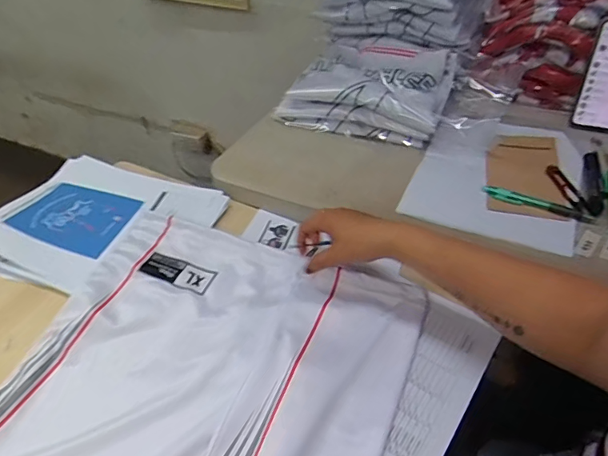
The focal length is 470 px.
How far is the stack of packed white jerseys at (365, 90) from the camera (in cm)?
81.6
